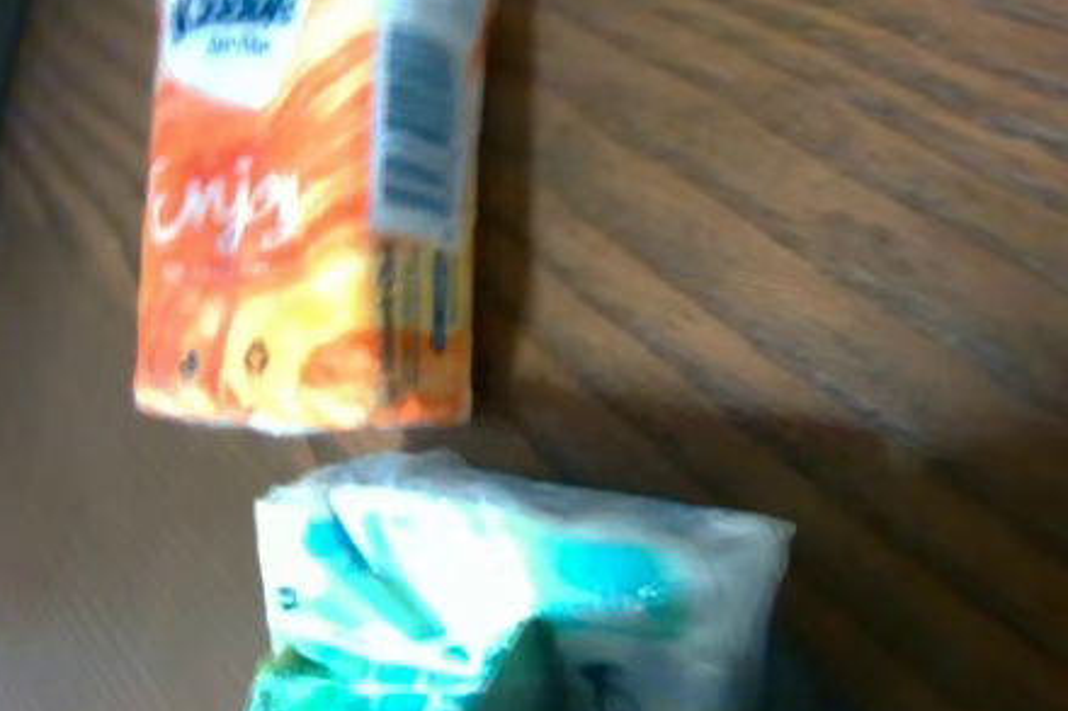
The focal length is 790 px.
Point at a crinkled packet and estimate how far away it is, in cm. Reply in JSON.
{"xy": [319, 69], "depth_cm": 10.8}
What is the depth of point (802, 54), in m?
0.099
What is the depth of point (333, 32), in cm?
10.7
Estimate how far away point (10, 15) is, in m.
0.216
